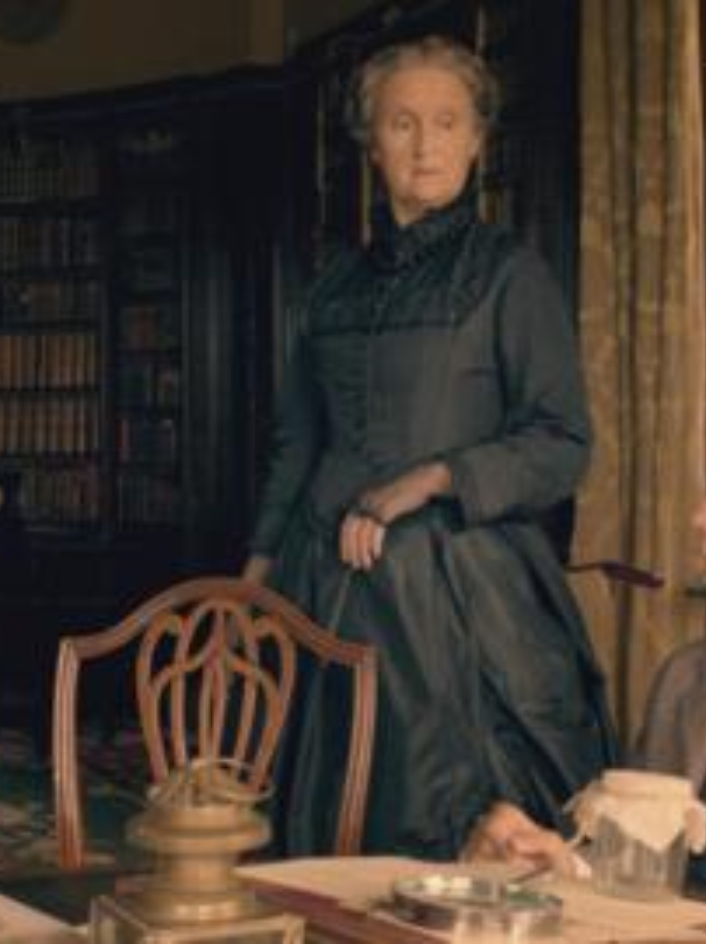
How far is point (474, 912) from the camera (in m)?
1.42
